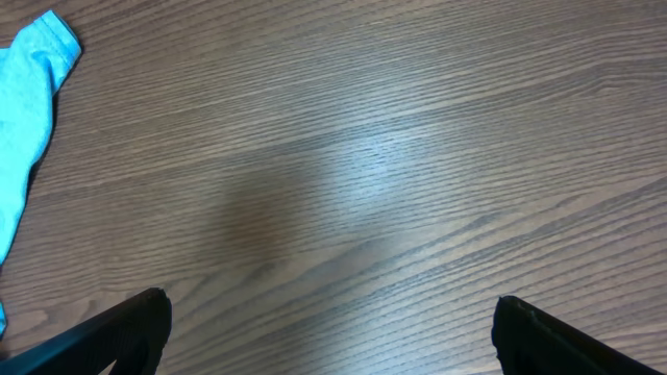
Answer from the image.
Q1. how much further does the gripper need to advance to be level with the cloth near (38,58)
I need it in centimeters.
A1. 19.8

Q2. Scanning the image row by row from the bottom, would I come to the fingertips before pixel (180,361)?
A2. no

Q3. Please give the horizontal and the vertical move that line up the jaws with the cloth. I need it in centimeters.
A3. left 22.3, up 4.9

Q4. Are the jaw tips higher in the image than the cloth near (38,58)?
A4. no

